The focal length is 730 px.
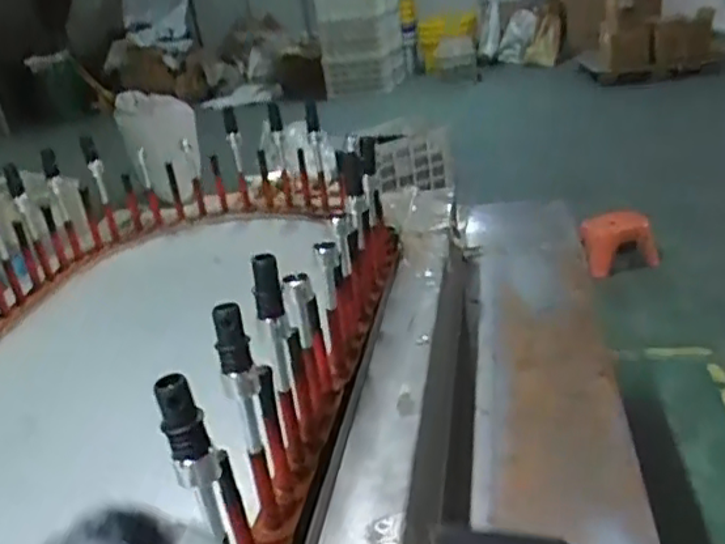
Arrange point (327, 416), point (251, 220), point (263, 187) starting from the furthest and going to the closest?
point (263, 187), point (251, 220), point (327, 416)

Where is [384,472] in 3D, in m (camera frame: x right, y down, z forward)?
(0.025, 0.233, 0.845)

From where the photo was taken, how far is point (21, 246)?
1462 millimetres

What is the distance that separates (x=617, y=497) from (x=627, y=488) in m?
0.031

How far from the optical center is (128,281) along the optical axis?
161.7 cm

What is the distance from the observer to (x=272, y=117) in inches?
73.22

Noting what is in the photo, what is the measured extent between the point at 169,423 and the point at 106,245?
4.366 feet

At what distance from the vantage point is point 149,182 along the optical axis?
2082 millimetres

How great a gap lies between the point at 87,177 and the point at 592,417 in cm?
124.0

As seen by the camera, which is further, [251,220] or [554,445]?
[251,220]

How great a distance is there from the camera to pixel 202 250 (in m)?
1.696

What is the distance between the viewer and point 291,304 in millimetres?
864

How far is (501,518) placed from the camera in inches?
39.82

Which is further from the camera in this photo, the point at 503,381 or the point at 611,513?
the point at 503,381

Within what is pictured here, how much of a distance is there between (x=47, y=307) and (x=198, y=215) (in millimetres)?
532

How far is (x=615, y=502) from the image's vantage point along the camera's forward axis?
3.409ft

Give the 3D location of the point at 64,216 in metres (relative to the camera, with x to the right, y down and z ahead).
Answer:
(-0.671, -0.125, 1.643)

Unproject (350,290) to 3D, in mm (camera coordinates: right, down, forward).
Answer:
(-19, 30, 1139)

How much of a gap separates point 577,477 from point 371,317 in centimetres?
41.5

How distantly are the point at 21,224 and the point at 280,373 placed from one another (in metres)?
0.912

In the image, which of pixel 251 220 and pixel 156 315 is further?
pixel 251 220

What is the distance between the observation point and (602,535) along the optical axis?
977 mm

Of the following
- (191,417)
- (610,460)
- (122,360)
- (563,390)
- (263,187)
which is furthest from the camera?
(263,187)
